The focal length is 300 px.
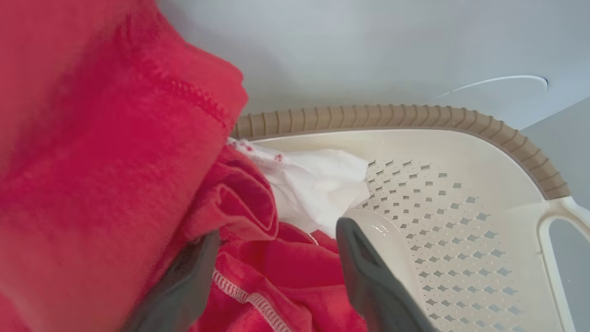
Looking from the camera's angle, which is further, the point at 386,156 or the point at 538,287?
the point at 386,156

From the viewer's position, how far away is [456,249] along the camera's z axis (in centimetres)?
21.2

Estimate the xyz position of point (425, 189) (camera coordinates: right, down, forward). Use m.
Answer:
(0.102, 0.018, 0.230)

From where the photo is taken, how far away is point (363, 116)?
0.617 ft

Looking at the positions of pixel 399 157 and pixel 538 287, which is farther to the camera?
pixel 399 157

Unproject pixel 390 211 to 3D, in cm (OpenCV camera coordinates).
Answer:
(8.8, 4.2, 26.9)

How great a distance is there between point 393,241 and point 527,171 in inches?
5.04

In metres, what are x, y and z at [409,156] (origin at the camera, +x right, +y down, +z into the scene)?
(0.086, -0.007, 0.225)

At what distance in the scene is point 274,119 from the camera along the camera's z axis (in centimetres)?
17.2

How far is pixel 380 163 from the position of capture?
24.4cm

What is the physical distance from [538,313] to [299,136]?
173mm

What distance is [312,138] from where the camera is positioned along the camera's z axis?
0.184m

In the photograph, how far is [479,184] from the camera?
19.3cm

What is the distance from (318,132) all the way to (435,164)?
0.094 m

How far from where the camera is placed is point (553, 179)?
158mm

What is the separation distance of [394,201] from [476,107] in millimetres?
105

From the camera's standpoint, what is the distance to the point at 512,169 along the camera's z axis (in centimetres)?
17.4

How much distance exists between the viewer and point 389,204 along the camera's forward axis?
266mm

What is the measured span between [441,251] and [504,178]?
75 millimetres

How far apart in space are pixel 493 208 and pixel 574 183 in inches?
12.97
